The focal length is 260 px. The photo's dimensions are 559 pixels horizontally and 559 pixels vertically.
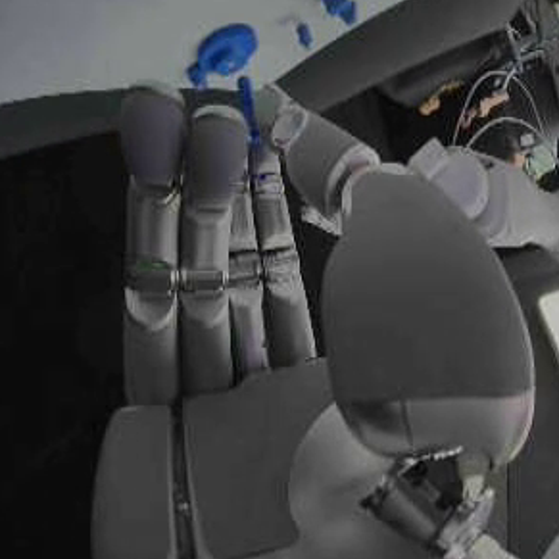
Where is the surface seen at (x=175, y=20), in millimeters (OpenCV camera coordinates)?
(-88, -155, 150)

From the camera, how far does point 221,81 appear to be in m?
0.29

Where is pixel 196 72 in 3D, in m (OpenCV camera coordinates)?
(-0.088, -0.161, 0.218)

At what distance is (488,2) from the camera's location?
0.23 metres

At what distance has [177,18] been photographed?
0.488 ft

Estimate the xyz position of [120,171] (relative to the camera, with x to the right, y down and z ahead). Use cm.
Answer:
(-22.7, -10.8, 31.4)

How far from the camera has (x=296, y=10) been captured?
19.2 cm

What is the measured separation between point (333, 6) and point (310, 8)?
3.8cm

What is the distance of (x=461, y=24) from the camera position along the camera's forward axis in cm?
31.4

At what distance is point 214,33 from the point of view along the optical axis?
183 millimetres

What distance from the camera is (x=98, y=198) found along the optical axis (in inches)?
11.58

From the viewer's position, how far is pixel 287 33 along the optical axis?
22.9 cm

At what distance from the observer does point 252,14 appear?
17.9 centimetres
